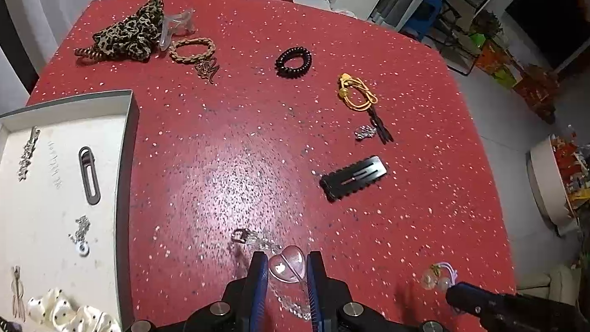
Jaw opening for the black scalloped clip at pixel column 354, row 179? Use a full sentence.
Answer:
The black scalloped clip at pixel column 354, row 179 has a width of 1.1in.
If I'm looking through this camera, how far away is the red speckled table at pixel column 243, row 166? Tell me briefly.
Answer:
The red speckled table is at a depth of 9.9in.
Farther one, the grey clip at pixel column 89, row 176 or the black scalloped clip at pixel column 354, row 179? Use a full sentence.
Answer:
Between the grey clip at pixel column 89, row 176 and the black scalloped clip at pixel column 354, row 179, the one lying at greater depth is the black scalloped clip.
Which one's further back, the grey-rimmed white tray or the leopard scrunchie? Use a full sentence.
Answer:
Comparing how far the grey-rimmed white tray and the leopard scrunchie are from the camera, the farther is the leopard scrunchie.
